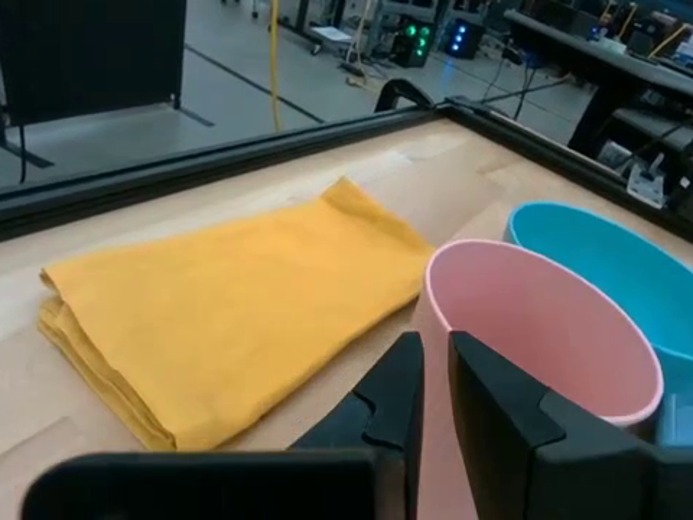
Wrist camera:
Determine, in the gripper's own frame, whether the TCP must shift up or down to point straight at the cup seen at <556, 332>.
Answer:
You'd move down.
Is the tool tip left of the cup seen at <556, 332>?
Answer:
Yep
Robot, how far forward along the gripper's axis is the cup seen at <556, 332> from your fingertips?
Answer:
The cup seen at <556, 332> is 63 millimetres ahead.
